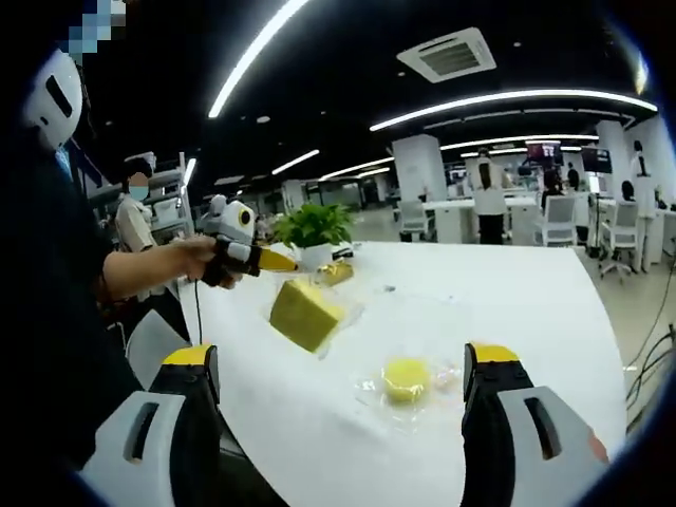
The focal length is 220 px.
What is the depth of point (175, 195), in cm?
224.4
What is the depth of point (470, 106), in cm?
329.7
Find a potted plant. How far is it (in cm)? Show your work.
Pixel: (315, 227)
Edges: (298, 247), (341, 206)
Apparent span = sqrt((341 - 298)^2 + (247 - 206)^2) = 59 px
Real span: about 27.0 cm
Depth = focal length * real span / apparent span = 220 * 27.0 / 59 = 100.7 cm
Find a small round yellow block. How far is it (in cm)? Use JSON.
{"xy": [407, 375], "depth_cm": 29.5}
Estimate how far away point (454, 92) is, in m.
2.75
